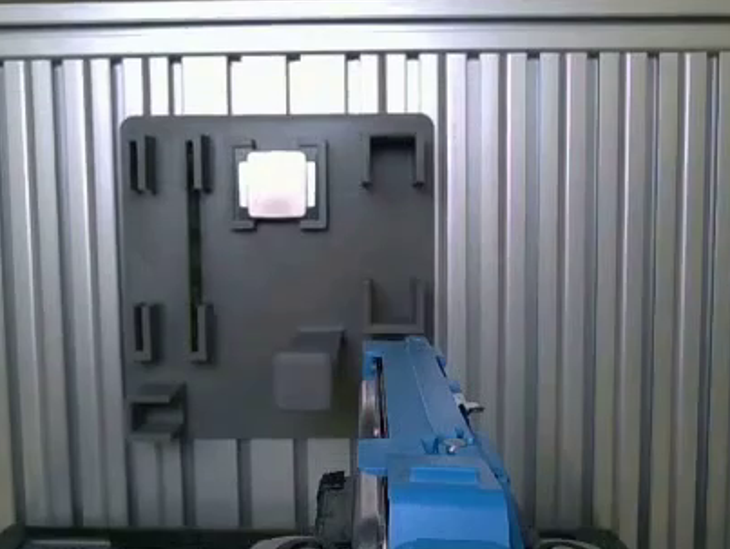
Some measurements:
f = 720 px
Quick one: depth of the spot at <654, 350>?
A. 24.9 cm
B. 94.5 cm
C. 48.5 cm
C. 48.5 cm
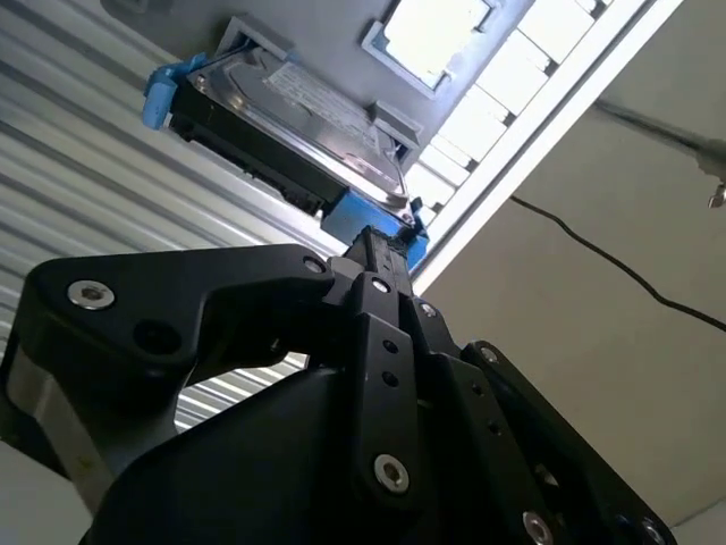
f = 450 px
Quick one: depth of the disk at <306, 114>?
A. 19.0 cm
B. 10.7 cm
A. 19.0 cm
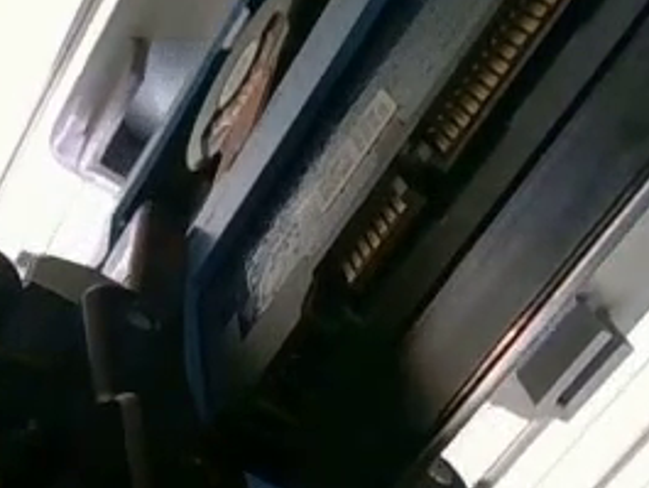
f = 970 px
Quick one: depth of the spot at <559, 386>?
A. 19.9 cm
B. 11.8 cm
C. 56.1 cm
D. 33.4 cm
D. 33.4 cm
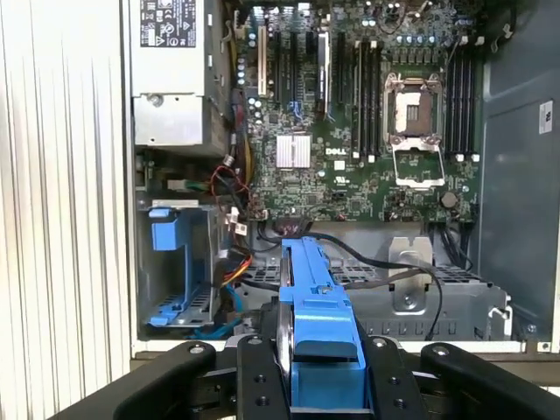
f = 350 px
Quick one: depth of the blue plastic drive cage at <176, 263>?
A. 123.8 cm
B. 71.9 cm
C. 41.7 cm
C. 41.7 cm
